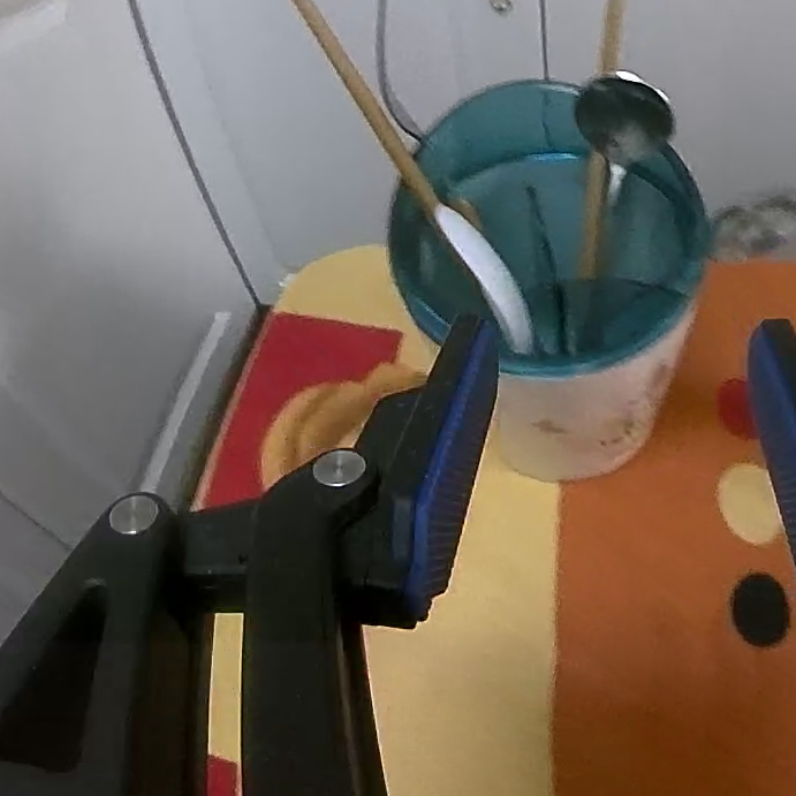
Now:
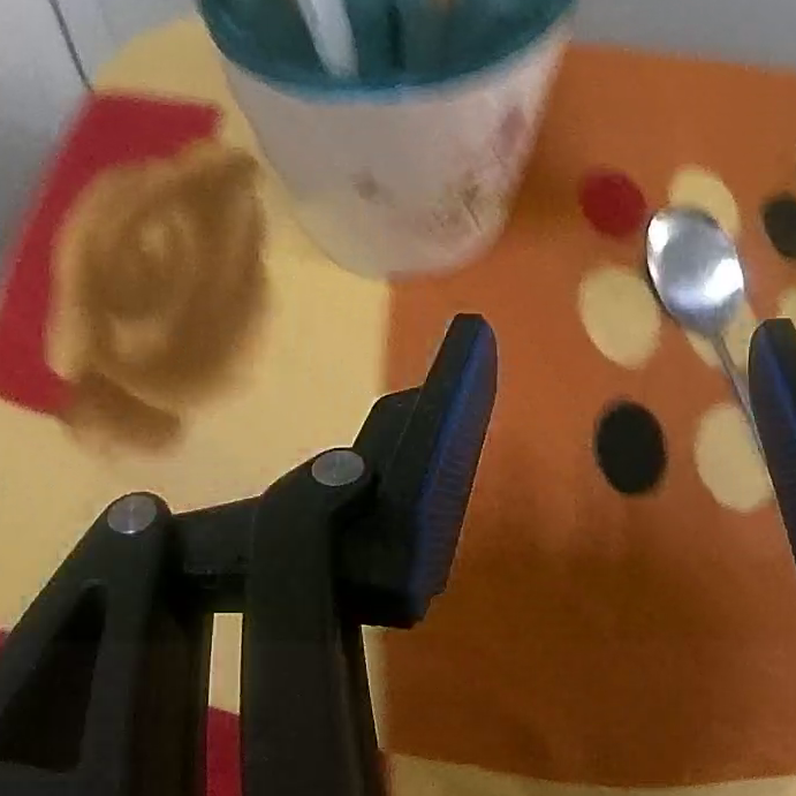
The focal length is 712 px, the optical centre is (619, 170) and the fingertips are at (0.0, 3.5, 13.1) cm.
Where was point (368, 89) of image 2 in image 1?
[545, 364]
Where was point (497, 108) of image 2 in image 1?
[648, 366]
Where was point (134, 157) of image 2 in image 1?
[327, 377]
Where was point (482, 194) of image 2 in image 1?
[637, 421]
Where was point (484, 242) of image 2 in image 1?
[637, 450]
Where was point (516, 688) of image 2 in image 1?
out of view
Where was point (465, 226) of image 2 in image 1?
[624, 443]
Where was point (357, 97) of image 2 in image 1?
[537, 371]
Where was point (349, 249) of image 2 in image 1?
[528, 462]
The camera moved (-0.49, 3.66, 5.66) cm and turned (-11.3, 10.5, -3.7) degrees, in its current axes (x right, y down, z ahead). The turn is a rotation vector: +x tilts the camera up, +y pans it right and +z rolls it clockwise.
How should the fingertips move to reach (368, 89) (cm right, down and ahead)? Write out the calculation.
Same point in image 1: (545, 364)
Lens distortion: too large to triangulate
Depth ≈ 16.8 cm
Right of the camera ≈ -6.2 cm
Down from the camera ≈ -2.0 cm
Offset = (right, down, depth) − fingertips = (-6.2, -2.0, 16.8) − (0.0, 3.5, 13.1) = (-6.2, -5.5, 3.7) cm
Is that point where the fingertips would close? no
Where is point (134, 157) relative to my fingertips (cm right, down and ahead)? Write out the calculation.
Same point in image 1: (327, 377)
Lens distortion: too large to triangulate
Depth ≈ 26.9 cm
Right of the camera ≈ -22.0 cm
Down from the camera ≈ -0.6 cm
Offset = (right, down, depth) − fingertips = (-22.0, -0.6, 26.9) − (0.0, 3.5, 13.1) = (-22.0, -4.1, 13.8) cm
Is that point where the fingertips would close? no
